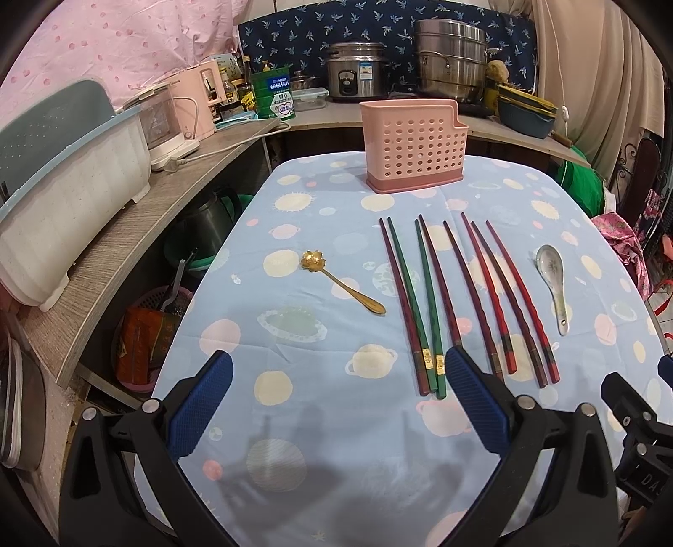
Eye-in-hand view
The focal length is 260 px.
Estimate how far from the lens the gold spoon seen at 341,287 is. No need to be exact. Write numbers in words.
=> Twenty-eight centimetres.
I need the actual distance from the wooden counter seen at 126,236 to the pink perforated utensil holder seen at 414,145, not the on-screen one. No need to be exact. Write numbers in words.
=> Forty-six centimetres.
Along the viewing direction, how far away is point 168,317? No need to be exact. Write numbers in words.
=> Forty-six centimetres.
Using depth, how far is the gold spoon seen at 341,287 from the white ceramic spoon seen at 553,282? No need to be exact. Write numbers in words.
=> Twenty-seven centimetres.
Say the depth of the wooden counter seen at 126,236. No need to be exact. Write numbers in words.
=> Twenty-nine centimetres.
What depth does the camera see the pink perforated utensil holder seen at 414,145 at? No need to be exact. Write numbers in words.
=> Thirty-five centimetres.
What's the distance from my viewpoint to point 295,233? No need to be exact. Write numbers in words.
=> Thirty-five centimetres.
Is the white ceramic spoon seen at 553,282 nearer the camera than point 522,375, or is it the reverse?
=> Point 522,375.
